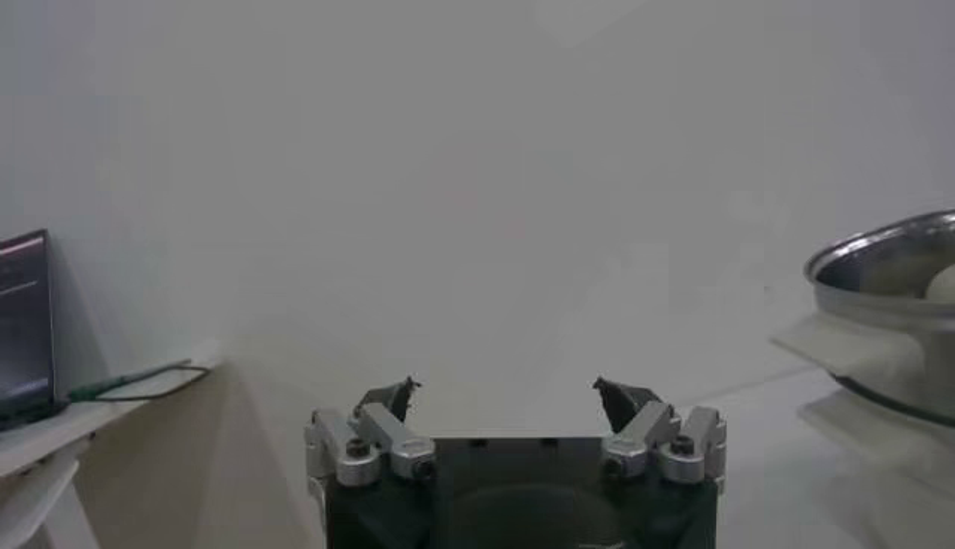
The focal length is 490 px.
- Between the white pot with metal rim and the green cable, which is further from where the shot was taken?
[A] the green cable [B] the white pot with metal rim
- A
